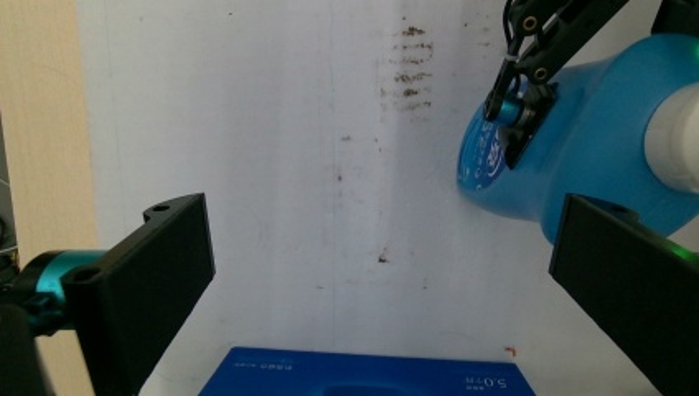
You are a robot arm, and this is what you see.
[request] Work out which of the spot at column 635, row 345 and the spot at column 221, row 230 is closer to the camera.
[reply] The nearer one is the spot at column 635, row 345.
